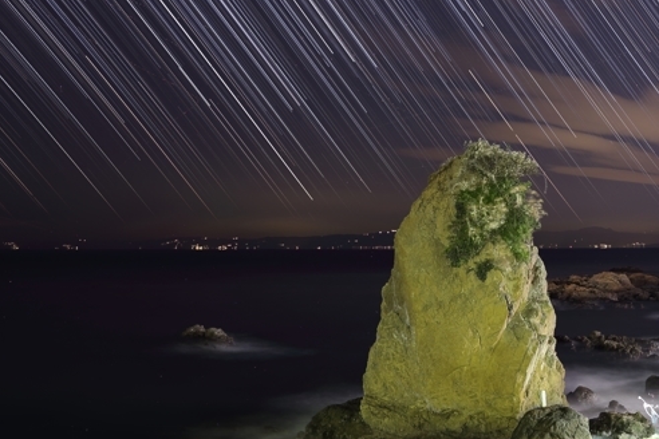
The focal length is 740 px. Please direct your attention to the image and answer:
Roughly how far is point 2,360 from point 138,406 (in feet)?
56.4

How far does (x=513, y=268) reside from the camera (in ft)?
57.1

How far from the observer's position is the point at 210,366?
37.7 m

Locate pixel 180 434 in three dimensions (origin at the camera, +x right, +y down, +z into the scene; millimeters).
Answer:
(-4242, 6365, 23636)

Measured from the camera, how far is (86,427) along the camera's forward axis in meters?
25.9

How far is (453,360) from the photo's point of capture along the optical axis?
57.5 ft

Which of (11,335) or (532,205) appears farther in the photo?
(11,335)

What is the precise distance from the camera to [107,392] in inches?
1268

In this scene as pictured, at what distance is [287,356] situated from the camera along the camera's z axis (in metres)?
39.9

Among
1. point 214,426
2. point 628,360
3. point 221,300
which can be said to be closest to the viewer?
point 214,426

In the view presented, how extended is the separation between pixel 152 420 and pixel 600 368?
18.8 metres

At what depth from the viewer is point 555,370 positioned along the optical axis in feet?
61.3

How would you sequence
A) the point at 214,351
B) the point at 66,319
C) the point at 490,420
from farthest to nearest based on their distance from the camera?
the point at 66,319, the point at 214,351, the point at 490,420

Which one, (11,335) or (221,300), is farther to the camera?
(221,300)

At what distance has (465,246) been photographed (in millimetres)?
17328

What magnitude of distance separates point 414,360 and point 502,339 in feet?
7.17

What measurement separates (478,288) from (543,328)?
2053mm

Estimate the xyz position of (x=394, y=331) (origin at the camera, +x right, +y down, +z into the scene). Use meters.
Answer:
(1.70, 2.79, 18.71)

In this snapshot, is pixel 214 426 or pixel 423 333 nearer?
pixel 423 333

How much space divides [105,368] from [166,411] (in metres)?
12.3

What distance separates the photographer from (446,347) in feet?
57.6

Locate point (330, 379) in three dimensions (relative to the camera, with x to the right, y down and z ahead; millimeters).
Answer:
(218, 6845, 32745)

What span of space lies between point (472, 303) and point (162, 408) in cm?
1477
